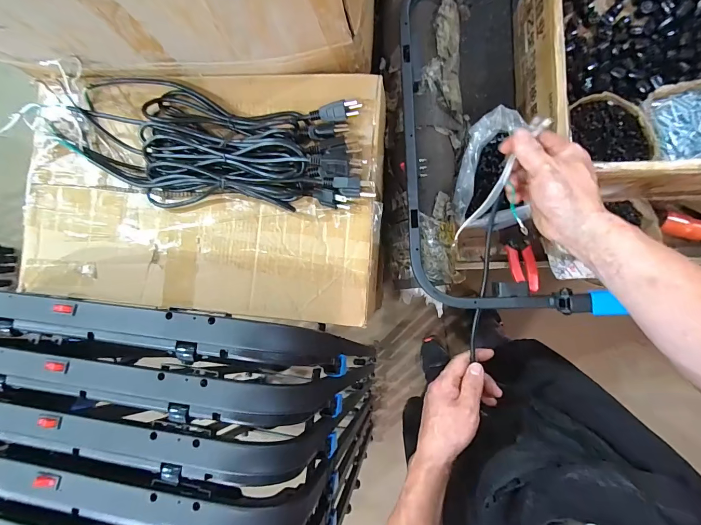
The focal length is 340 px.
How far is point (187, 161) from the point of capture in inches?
19.32

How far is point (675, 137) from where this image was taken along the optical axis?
1.866ft

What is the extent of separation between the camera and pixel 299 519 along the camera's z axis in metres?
0.432

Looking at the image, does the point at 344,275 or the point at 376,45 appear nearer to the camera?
the point at 344,275

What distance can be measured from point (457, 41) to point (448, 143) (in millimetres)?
159

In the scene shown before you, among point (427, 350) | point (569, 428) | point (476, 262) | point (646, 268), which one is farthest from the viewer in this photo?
point (427, 350)

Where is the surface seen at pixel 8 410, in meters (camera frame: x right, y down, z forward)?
(-0.403, 0.175, 0.405)

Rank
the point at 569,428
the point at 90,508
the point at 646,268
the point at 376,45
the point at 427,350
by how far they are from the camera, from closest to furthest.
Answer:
1. the point at 646,268
2. the point at 90,508
3. the point at 569,428
4. the point at 376,45
5. the point at 427,350

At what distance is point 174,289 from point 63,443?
211 mm

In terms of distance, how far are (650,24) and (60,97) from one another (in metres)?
0.993

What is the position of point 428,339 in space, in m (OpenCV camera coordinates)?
(0.300, 0.298, 1.329)

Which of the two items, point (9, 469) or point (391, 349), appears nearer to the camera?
point (9, 469)

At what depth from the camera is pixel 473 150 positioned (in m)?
0.533

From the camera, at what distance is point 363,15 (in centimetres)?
45.4

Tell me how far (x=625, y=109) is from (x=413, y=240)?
452 millimetres

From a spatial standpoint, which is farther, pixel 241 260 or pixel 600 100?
pixel 600 100

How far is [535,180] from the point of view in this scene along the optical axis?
1.303 ft

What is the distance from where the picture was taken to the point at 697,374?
1.039 ft

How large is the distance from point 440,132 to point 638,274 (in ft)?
1.038

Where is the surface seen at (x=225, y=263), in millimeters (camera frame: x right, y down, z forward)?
(-178, 1, 491)

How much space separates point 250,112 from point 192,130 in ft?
0.286

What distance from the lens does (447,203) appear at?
52.0 cm

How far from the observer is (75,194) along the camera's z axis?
1.727 feet
